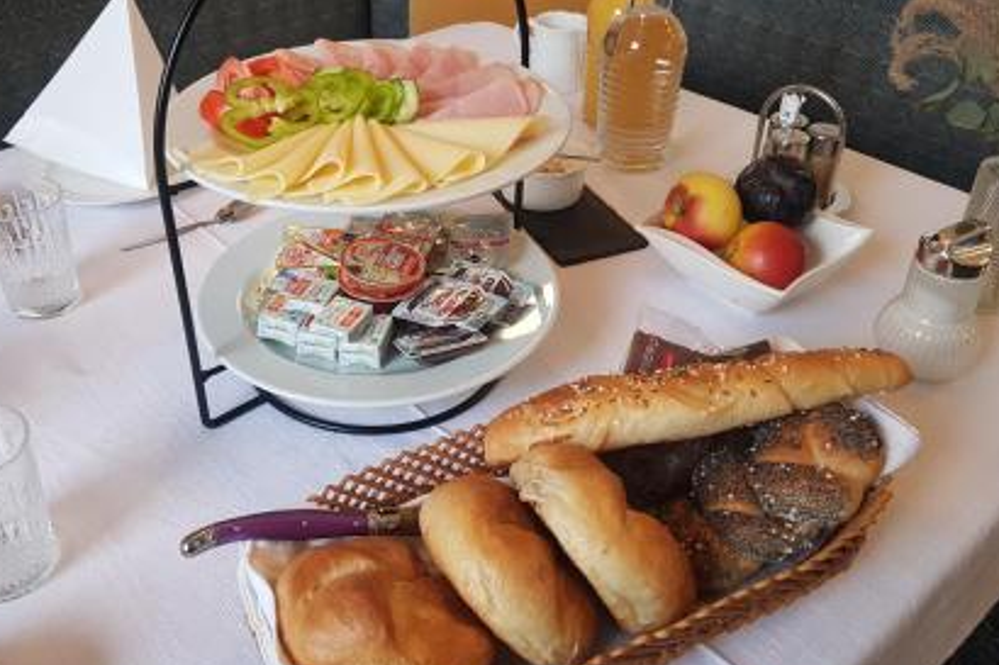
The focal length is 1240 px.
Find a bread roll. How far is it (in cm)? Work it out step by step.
Position in the image: (690, 398)
Edge pixels: (486, 432), (905, 364)
Size in pixels = √((905 - 486)² + (432 - 364)²) = 424 px
Actual size ≈ 24.7 cm
Depth = focal length × actual size / size in pixels = 1240 × 24.7 / 424 = 72.2 cm
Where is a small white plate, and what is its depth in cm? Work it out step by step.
Position in the image: (359, 386)
Edge pixels: (198, 325), (537, 344)
Size in pixels = √((537 - 198)² + (344 - 325)²) = 340 px
Actual size ≈ 22.5 cm
Depth = focal length × actual size / size in pixels = 1240 × 22.5 / 340 = 82.1 cm
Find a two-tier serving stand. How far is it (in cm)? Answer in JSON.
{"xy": [169, 191], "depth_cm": 84.3}
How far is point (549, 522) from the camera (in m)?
0.656
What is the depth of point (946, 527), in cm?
74.8
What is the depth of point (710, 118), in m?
1.234
